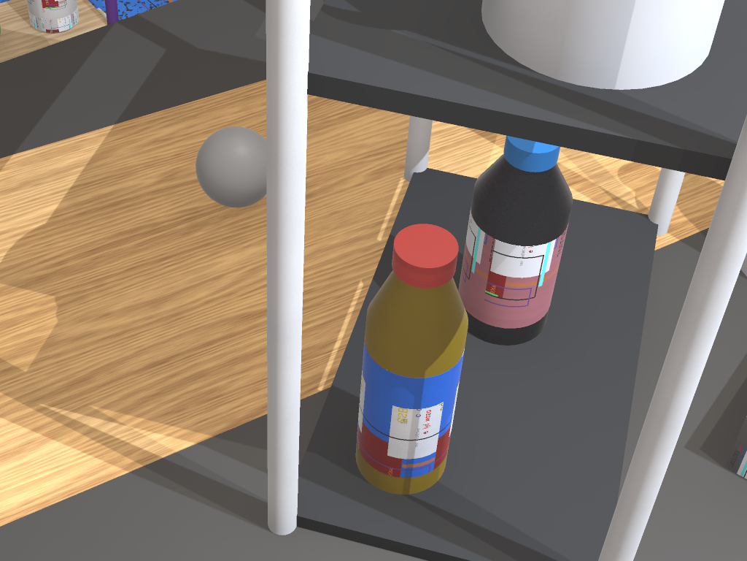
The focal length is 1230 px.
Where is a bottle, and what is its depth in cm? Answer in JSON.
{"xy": [411, 364], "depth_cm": 58.9}
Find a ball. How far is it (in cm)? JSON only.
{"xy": [233, 166], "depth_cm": 79.6}
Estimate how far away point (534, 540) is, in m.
0.645
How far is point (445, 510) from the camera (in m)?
0.655
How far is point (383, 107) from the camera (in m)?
0.454
